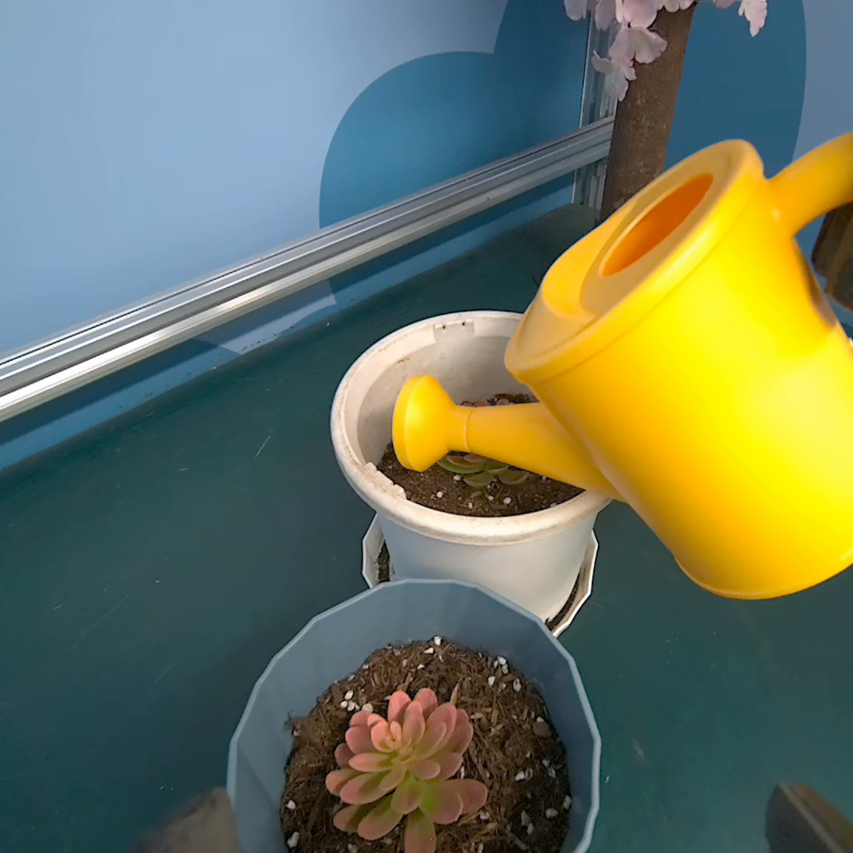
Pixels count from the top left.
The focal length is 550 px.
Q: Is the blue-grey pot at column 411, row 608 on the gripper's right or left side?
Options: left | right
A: left
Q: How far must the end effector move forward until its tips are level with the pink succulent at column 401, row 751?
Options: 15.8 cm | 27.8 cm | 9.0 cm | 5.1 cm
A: 9.0 cm
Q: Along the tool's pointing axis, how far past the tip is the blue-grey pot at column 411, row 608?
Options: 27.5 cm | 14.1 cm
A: 14.1 cm
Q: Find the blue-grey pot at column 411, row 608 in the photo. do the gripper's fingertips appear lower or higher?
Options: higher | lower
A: lower
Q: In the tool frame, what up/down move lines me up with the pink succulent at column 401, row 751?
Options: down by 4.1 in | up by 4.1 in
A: down by 4.1 in
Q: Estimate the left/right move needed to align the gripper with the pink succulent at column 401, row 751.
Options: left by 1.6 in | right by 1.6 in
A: left by 1.6 in
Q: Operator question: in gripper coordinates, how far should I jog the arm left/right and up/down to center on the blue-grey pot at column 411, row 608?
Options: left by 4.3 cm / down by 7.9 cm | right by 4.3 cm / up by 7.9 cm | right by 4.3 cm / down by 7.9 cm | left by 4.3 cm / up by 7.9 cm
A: left by 4.3 cm / down by 7.9 cm
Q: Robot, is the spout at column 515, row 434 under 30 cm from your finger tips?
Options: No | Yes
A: Yes
